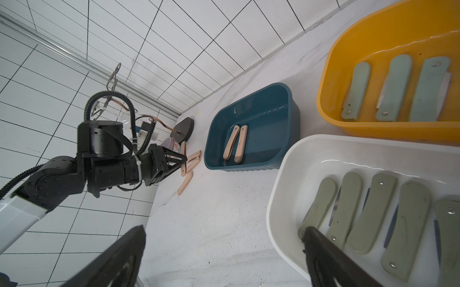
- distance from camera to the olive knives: 19.8 centimetres
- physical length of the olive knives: 9.9 centimetres
